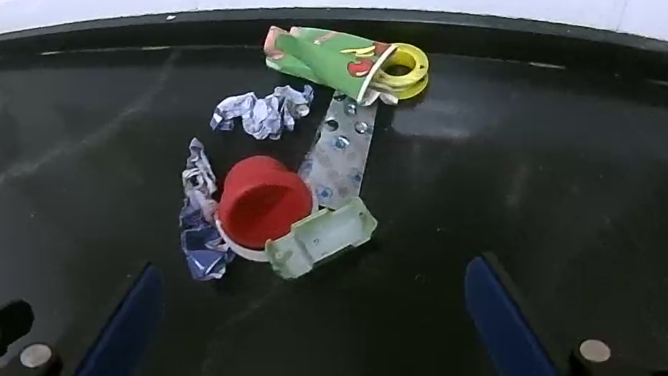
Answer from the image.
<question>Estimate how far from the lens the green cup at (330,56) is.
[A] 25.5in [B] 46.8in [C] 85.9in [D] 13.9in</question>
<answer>[D]</answer>
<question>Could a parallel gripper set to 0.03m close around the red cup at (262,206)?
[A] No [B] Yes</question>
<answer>[A]</answer>
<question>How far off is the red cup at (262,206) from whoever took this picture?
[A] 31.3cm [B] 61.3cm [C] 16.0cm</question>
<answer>[A]</answer>
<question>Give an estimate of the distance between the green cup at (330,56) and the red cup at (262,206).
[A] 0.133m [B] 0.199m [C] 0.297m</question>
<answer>[A]</answer>
